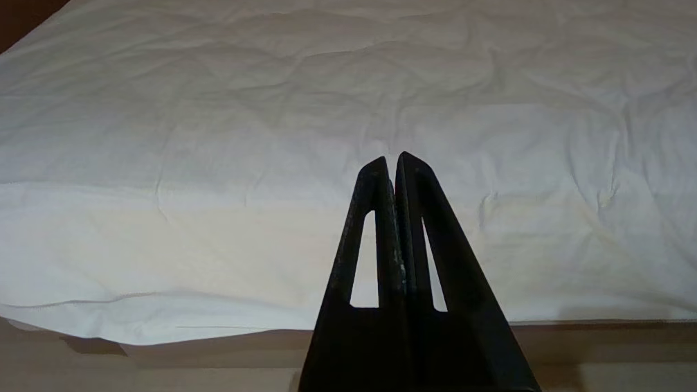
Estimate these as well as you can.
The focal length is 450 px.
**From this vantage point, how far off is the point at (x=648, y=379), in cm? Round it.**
Around 85 centimeters.

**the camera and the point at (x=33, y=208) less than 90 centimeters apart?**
Yes

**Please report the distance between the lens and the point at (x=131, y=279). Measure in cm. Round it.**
Maybe 61 centimeters.

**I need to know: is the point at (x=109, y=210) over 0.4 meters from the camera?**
Yes

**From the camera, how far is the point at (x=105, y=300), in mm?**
Roughly 640 millimeters from the viewpoint.

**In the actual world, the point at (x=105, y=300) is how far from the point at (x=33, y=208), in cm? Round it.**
Roughly 17 centimeters.

